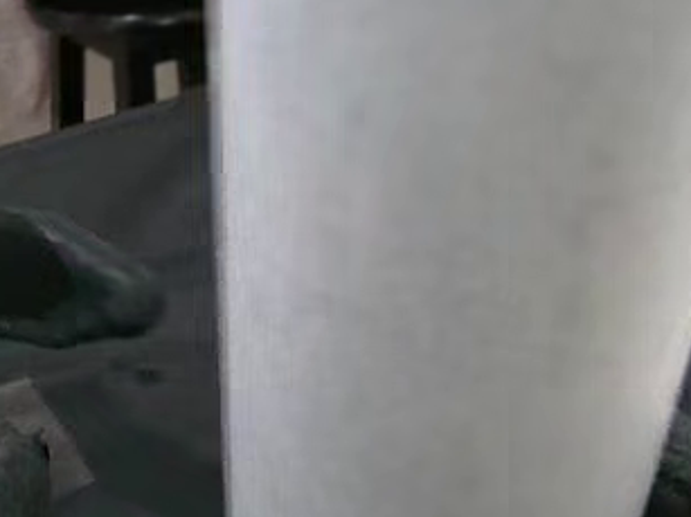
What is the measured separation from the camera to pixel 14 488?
81 mm

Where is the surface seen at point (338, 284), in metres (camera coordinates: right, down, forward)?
(-0.001, 0.002, 0.061)

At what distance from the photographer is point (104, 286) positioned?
178 mm

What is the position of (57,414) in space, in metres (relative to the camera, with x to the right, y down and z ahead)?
(-0.099, 0.054, 0.302)

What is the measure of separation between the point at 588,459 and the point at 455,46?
0.096ft

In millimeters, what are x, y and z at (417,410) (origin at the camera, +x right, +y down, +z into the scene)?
(5, 10, 62)

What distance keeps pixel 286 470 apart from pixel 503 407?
19 millimetres

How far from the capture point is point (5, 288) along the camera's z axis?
0.181 m

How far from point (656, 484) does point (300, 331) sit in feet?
0.123

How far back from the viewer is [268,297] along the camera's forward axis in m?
0.065

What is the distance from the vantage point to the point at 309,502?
69 millimetres

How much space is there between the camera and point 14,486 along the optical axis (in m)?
0.081

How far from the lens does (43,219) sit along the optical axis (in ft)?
0.603

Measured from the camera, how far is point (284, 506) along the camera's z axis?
0.071 m

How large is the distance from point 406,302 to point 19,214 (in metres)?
0.142

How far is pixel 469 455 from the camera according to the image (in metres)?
0.062
